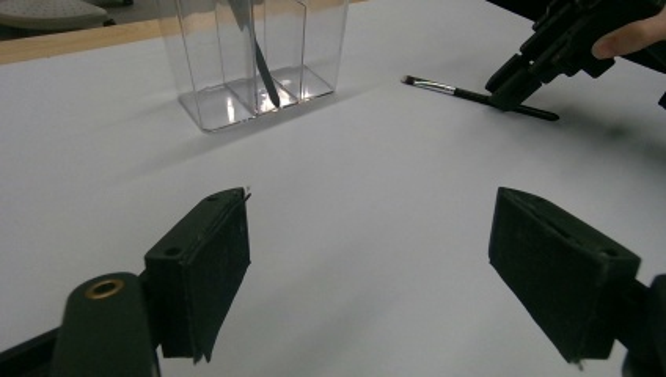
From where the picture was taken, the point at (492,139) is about 0.293 metres away.
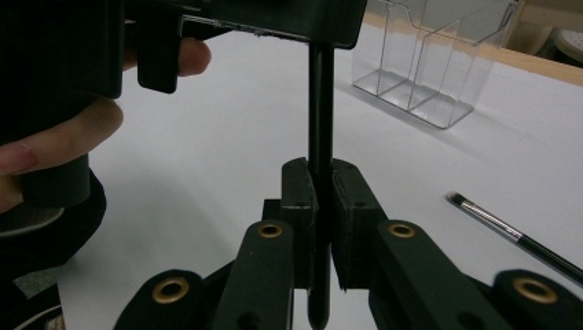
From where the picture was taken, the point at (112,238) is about 0.229 metres away.
